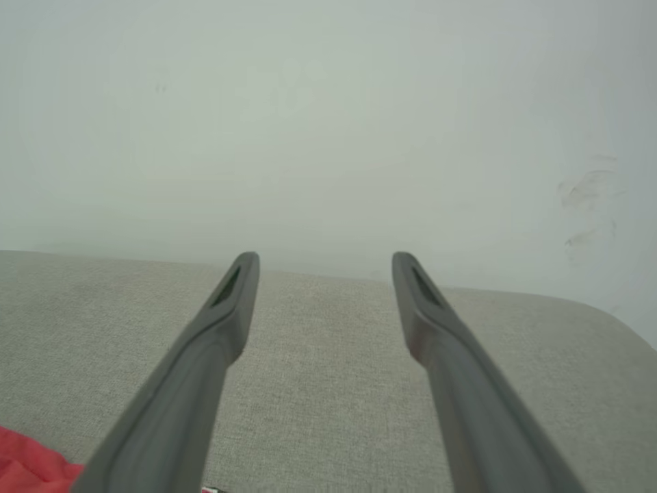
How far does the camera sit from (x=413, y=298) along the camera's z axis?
0.086m

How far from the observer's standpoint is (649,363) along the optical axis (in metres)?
0.350

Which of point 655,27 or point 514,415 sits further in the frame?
point 655,27

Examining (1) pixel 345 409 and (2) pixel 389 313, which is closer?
(1) pixel 345 409

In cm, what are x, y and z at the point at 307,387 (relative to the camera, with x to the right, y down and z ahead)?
(-1.8, 12.3, 29.1)

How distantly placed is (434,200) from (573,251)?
27.6 cm

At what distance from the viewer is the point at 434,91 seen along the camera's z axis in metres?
0.527

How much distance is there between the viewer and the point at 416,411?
0.276 metres

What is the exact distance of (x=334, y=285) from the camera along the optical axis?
0.468m

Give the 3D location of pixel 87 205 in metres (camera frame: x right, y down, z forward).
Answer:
(-0.521, -0.090, 0.696)

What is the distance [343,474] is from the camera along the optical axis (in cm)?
22.7

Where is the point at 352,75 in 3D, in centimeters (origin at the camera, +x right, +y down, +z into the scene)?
(3.9, -27.5, 53.1)

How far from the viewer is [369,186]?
60.3cm

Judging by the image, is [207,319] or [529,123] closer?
[207,319]

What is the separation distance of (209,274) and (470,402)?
0.463 meters

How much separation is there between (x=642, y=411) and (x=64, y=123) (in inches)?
37.31

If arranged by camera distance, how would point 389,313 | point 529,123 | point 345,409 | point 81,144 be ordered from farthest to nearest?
point 81,144 > point 529,123 > point 389,313 > point 345,409

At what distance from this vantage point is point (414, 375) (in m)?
0.311

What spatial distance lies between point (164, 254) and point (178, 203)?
13.4 centimetres

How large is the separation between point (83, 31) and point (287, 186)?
0.444m

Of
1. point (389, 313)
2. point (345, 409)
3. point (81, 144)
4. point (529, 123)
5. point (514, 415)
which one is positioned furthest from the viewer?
point (81, 144)

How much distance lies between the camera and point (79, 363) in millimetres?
303

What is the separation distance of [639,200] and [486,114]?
31.0 centimetres
